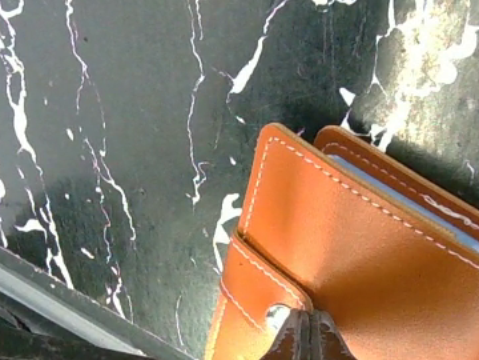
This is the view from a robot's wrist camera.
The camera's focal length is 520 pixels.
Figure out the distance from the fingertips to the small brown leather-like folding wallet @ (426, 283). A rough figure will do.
4 cm
